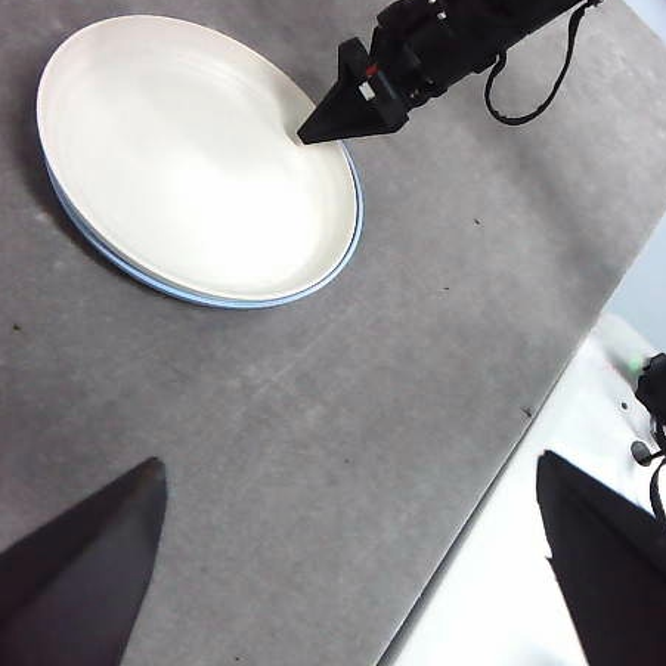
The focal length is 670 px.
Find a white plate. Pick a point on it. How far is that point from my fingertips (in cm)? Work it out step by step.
Where the fingertips would meet: pixel (359, 473), depth ~ 12.3 cm
White plate: pixel (189, 149), depth ~ 44.1 cm
Ahead = object depth - fingertip depth = 44.1 - 12.3 = 31.8 cm
Right of the fingertips ~ -10.9 cm
Down from the fingertips ~ -13.6 cm
Total distance = sqrt(ahead**2 + right**2 + down**2) = sqrt(31.8**2 + (-10.9)**2 + (-13.6)**2) = 36.3 cm
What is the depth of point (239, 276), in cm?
41.1
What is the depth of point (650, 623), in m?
0.08
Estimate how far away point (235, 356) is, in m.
0.39
